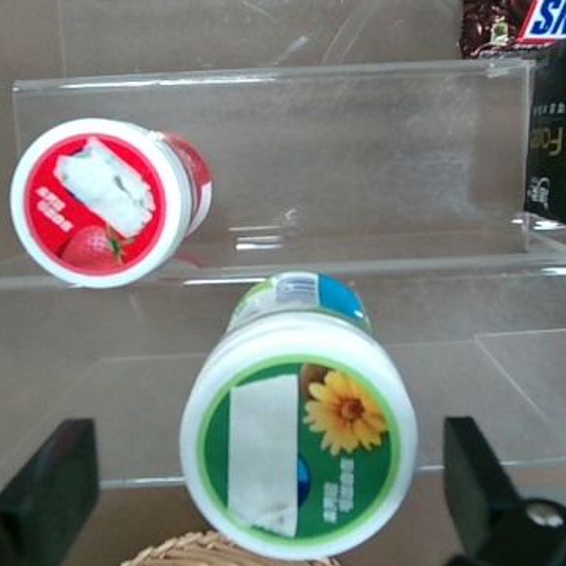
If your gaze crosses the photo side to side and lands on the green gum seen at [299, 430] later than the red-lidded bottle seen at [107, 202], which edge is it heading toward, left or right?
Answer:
right
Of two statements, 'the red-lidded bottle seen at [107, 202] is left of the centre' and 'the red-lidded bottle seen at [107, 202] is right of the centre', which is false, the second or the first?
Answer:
the second
